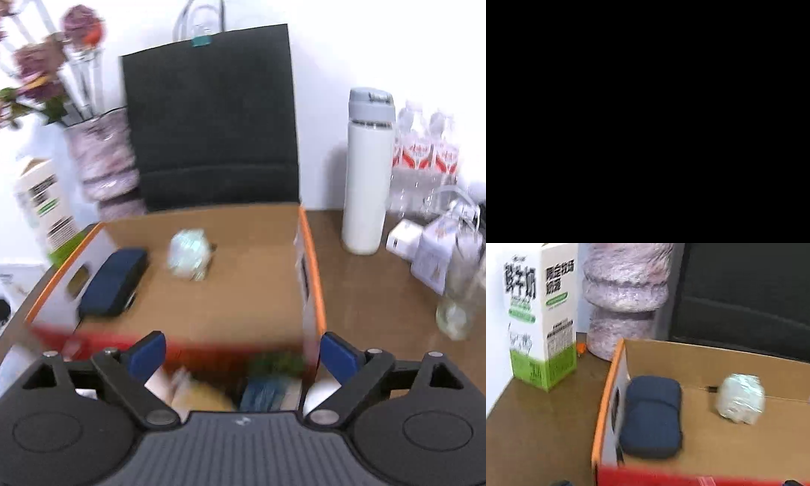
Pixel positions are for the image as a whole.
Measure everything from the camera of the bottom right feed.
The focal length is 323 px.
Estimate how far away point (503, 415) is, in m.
0.370
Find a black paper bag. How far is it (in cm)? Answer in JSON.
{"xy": [767, 263], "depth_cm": 40.5}
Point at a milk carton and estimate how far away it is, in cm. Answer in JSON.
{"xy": [542, 306], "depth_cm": 34.1}
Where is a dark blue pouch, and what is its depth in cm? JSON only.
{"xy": [651, 418], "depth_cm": 36.6}
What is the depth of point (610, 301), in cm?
42.1
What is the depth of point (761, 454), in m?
0.397
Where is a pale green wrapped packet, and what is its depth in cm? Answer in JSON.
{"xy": [742, 398], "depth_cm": 40.2}
